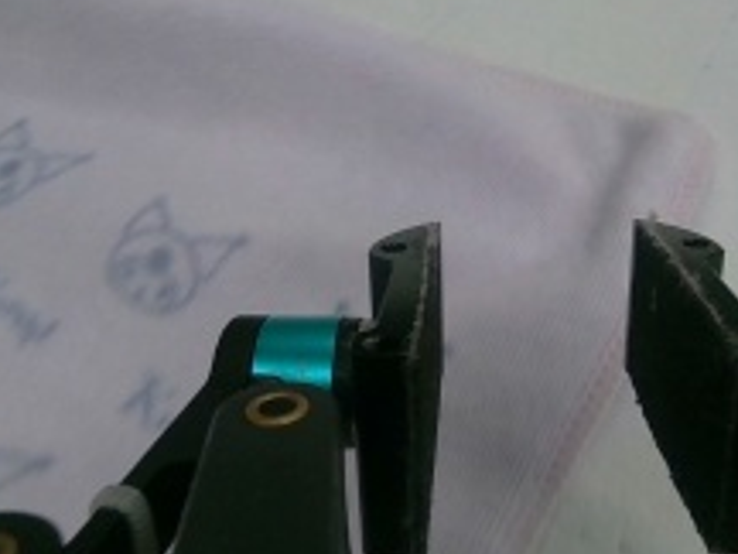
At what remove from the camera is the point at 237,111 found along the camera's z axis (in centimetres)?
19.7

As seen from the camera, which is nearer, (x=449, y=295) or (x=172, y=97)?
(x=449, y=295)

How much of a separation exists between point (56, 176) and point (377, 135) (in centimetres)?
8.0

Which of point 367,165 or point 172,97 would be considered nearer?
point 367,165

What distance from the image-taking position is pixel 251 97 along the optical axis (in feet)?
0.655

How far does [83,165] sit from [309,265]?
67 millimetres

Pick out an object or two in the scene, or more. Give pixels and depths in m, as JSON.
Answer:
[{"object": "towel", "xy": [80, 159], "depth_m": 0.195}]

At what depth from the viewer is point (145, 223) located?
18.1 cm

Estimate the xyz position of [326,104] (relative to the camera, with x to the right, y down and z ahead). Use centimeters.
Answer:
(-1.0, -4.5, 19.5)

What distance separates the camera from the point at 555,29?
0.200 metres

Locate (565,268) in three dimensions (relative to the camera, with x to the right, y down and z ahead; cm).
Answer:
(4.3, -0.2, 15.9)

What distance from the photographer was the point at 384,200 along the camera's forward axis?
176mm

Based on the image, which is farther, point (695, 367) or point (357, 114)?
point (357, 114)

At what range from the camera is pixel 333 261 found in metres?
0.168

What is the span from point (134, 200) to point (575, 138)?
108 mm

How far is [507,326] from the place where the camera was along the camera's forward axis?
0.154 metres

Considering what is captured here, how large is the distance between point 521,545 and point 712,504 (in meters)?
0.062

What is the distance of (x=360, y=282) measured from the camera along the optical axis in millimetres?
164
